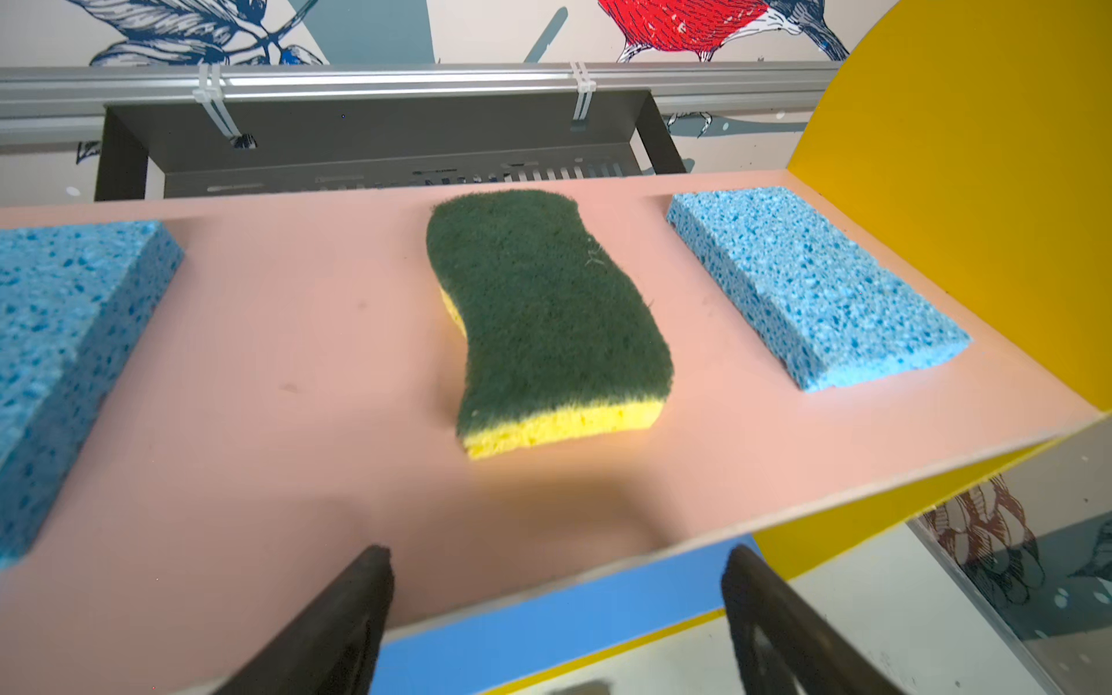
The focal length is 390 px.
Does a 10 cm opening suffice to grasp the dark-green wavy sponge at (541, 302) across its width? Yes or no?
Yes
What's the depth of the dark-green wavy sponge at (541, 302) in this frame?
Its depth is about 13.2 cm.
